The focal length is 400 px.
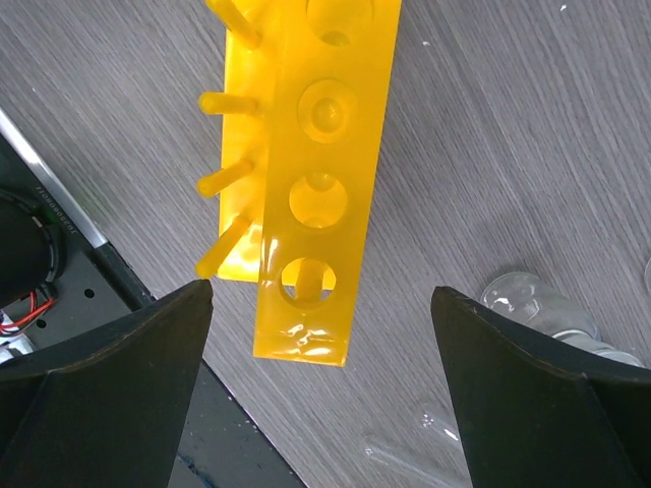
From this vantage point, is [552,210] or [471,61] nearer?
[471,61]

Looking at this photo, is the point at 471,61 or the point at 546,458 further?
the point at 471,61

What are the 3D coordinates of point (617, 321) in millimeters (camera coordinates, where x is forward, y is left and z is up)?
(258, -191, -51)

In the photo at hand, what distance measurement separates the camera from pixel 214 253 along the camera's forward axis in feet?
0.565

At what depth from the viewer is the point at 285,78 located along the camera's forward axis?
131 mm

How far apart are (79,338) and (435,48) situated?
0.208 meters

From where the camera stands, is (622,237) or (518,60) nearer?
(518,60)

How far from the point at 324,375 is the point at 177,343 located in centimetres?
17.2

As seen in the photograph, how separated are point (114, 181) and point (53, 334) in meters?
0.112

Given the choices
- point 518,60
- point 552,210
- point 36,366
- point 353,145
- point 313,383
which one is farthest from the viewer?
point 313,383

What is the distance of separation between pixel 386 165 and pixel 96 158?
16.7cm

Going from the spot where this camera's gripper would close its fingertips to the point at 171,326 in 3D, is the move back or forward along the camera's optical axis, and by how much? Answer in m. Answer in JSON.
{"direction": "back", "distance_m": 0.039}

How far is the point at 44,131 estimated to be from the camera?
0.733 feet

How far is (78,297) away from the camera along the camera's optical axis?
24.7 centimetres

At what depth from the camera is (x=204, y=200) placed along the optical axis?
235 mm

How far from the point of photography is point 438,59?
21.2 cm

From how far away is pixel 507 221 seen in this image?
23.9cm

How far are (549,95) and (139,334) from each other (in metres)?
0.233

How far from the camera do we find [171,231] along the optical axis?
0.790 feet

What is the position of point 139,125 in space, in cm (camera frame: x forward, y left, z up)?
(22.3, 10.5, 6.7)

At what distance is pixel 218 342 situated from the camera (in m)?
0.263

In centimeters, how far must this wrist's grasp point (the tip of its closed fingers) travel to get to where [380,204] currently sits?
10.2

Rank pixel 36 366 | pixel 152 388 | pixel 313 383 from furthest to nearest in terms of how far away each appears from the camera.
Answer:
pixel 313 383, pixel 152 388, pixel 36 366

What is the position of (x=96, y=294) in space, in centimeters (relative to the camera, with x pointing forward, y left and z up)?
(24.6, 14.4, -3.2)

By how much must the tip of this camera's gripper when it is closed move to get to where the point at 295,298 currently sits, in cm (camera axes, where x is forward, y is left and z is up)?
(0.6, 0.9, -0.3)

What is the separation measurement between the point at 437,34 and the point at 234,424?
28.0cm

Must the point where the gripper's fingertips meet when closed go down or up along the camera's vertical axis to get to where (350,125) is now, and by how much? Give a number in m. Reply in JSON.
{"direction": "up", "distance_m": 0.058}
